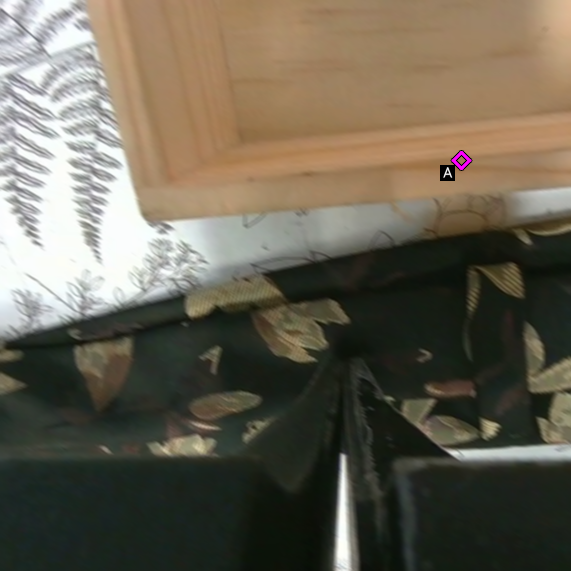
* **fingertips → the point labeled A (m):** 0.078
